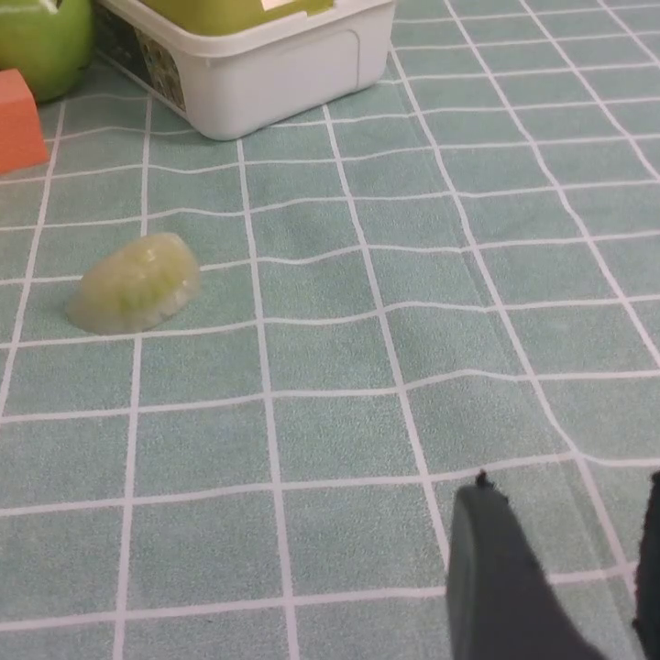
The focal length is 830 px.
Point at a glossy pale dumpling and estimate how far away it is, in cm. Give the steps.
Location: (138, 287)
Opposite edges: (75, 324), (192, 254)
Size in the image = sqrt((192 - 75)^2 + (324 - 254)^2) = 136 px
True size ≈ 5.4 cm
Distance from the camera = focal length * true size / size in the image = 830 * 5.4 / 136 = 33.0 cm
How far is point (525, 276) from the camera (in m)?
0.334
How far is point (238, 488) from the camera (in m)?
0.266
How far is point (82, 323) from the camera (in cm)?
32.5
